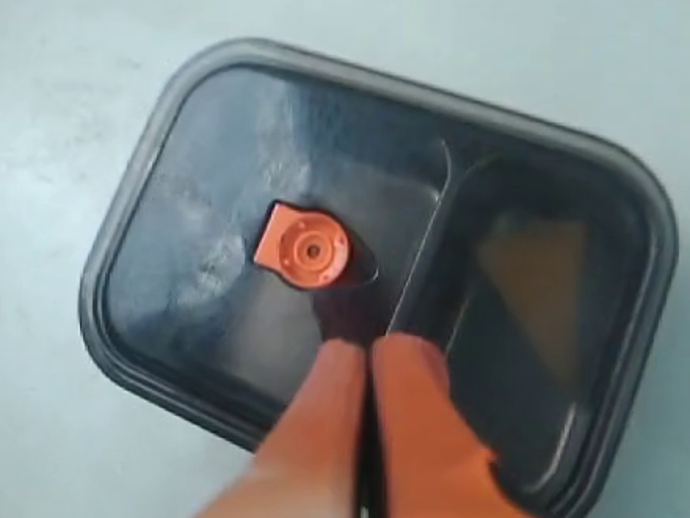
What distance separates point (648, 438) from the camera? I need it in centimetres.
32.9 centimeters
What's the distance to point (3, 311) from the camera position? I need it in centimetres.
43.1 centimeters
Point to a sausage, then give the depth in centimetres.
not in frame
